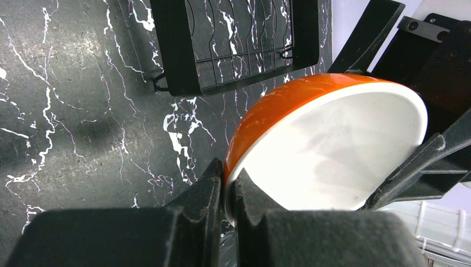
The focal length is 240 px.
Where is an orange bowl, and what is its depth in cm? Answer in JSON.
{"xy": [326, 136], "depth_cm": 15.1}
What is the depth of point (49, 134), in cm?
19.9
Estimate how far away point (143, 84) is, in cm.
25.6
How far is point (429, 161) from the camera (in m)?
0.129
